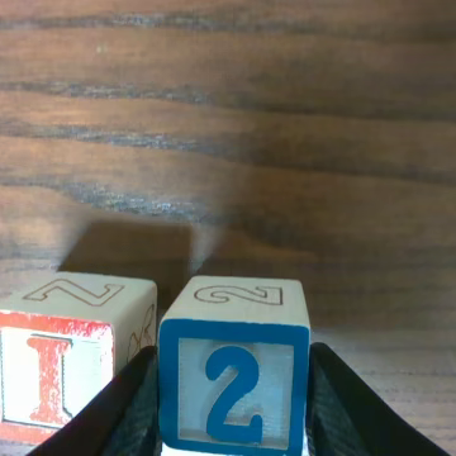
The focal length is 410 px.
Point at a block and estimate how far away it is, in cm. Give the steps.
Location: (234, 327)
Endpoints: (160, 363), (307, 368)
Size in the image = sqrt((307 - 160)^2 + (368 - 363)^2) = 147 px
Real size: about 2.9 cm
Depth = focal length * real size / size in the image = 410 * 2.9 / 147 = 8.1 cm
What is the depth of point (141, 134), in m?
0.107
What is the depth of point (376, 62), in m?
0.098
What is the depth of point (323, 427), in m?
0.074
